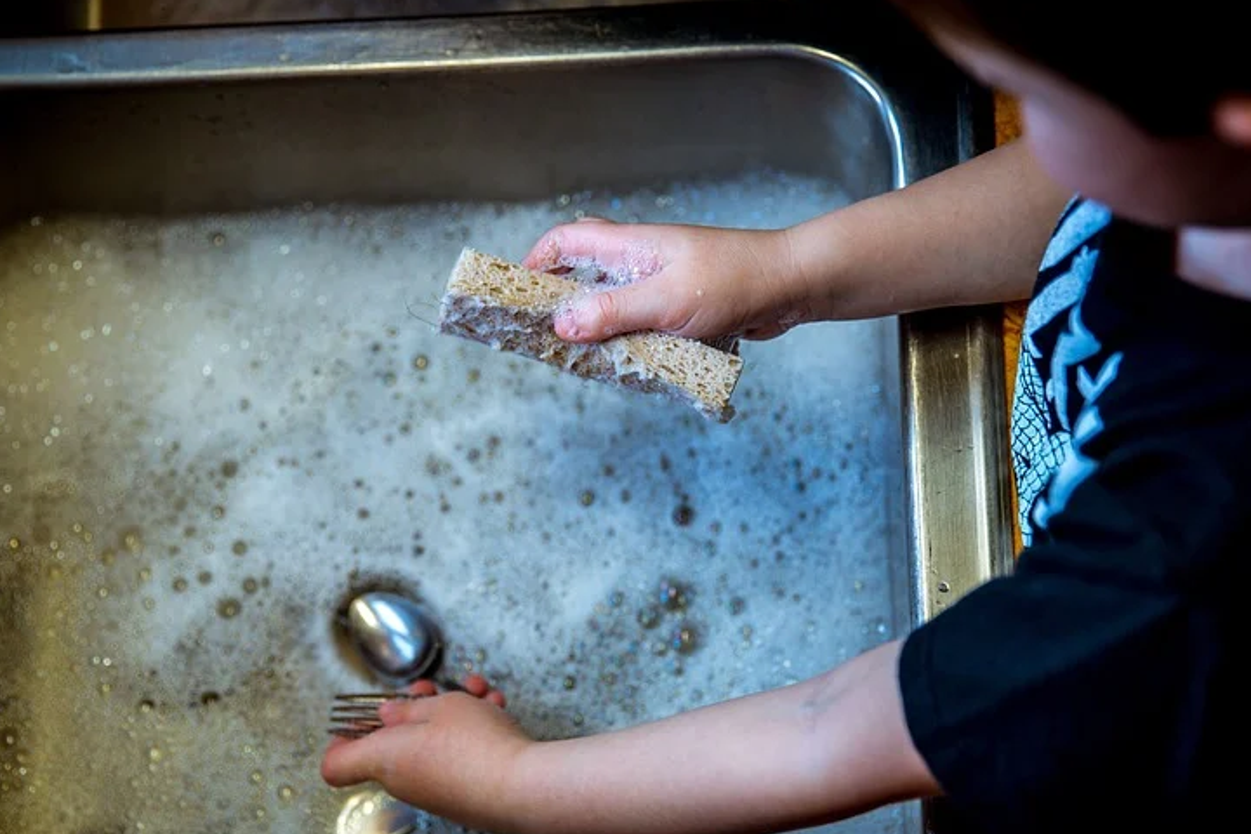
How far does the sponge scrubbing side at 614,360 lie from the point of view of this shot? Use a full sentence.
From the lens, the sponge scrubbing side at 614,360 is about 57.2 cm away.
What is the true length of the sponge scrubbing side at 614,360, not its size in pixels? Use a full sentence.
Tip to tip, the sponge scrubbing side at 614,360 measures about 10.6 cm.
